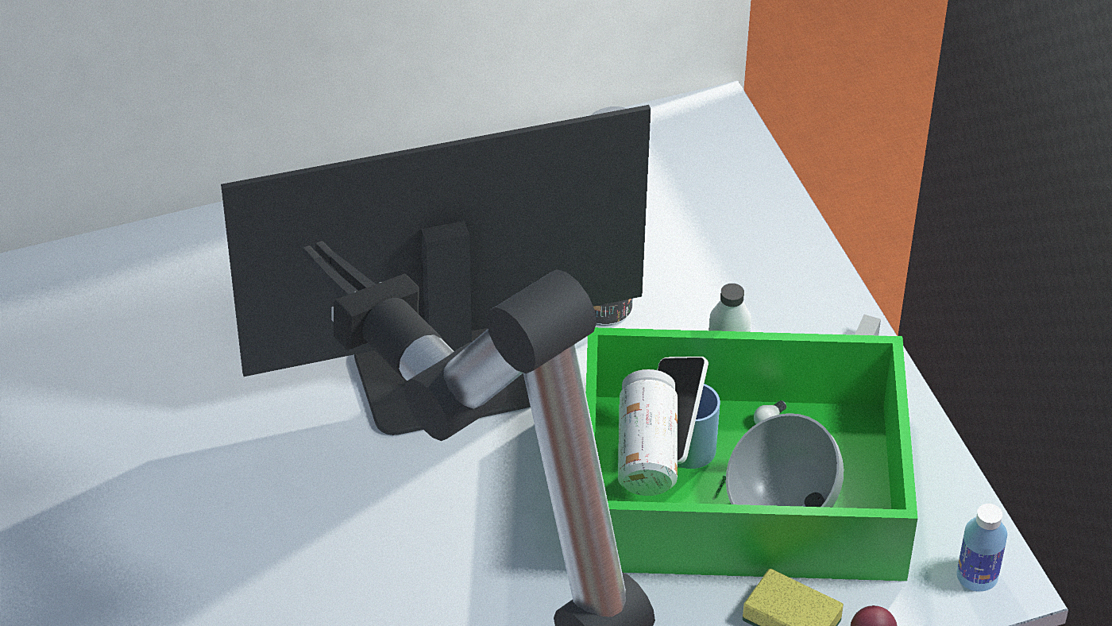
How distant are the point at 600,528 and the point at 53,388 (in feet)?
2.940

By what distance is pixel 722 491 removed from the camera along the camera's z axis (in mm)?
3265

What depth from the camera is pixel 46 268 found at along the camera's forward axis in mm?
3536

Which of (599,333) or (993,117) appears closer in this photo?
(599,333)

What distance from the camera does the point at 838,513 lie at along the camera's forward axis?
308.9cm

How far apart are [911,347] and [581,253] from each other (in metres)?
1.209

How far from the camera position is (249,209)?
3.091 m

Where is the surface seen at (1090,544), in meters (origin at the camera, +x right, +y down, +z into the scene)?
(0.798, 0.346, 3.873)

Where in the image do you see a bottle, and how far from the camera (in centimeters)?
(982, 549), 310.4 centimeters

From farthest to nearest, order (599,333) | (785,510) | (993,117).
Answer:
(993,117) > (599,333) > (785,510)

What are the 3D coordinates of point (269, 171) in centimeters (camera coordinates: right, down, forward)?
(-40.0, -19.8, 362.4)

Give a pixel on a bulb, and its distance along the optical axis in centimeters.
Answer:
(769,411), 332.0 centimeters

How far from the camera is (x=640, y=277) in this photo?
3.369 metres

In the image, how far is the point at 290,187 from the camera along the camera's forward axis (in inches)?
121.48

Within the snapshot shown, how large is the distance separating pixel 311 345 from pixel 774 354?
1.931 ft

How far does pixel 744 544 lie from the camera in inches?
123.25

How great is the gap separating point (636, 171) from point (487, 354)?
551 mm

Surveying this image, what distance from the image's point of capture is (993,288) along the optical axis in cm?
398.5

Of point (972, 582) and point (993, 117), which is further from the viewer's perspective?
point (993, 117)
